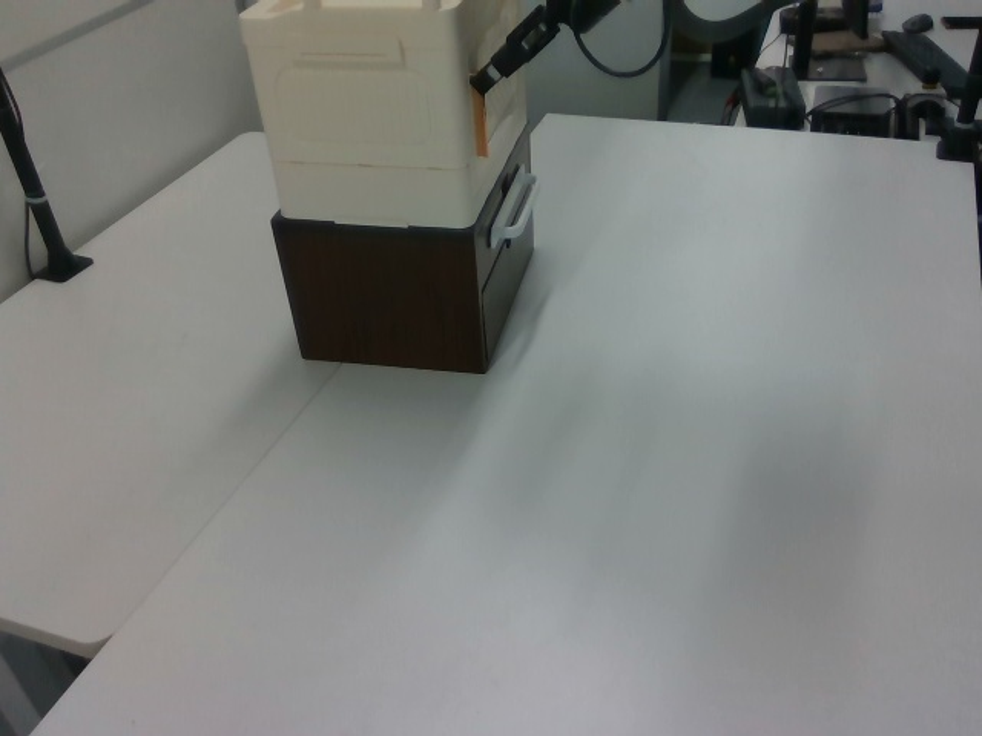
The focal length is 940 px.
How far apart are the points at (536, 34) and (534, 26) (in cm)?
0.8
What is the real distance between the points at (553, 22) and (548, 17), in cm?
0.6
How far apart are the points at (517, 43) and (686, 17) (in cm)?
19.2
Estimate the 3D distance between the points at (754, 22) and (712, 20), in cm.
3.6
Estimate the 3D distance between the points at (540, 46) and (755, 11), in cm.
25.4
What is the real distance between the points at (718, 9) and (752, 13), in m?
0.029
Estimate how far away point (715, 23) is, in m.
0.814
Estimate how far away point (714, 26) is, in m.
0.817
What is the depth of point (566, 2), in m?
0.936
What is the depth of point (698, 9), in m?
0.809
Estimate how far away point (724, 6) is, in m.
0.801
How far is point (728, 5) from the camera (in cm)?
80.0
